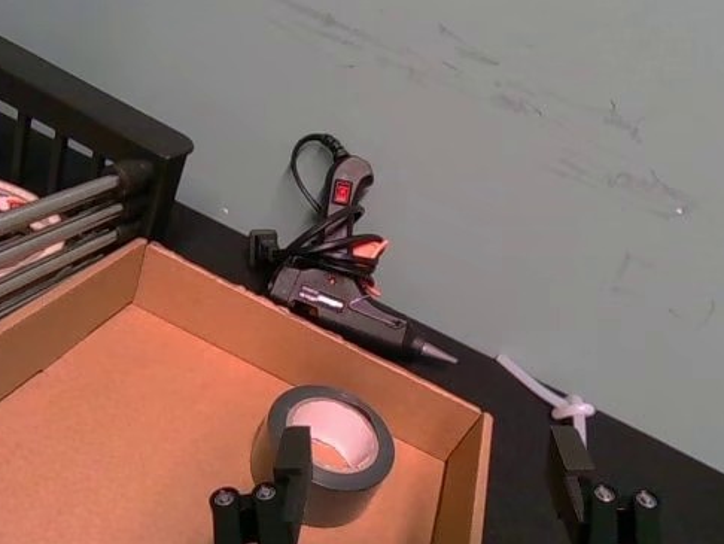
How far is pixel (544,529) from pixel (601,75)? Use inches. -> 10
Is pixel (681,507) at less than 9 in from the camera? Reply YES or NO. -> NO
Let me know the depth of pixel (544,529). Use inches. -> 12
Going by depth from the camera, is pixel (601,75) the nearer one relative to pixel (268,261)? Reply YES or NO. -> YES
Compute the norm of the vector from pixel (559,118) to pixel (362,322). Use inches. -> 7
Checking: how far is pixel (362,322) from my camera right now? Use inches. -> 14
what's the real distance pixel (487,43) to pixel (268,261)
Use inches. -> 7
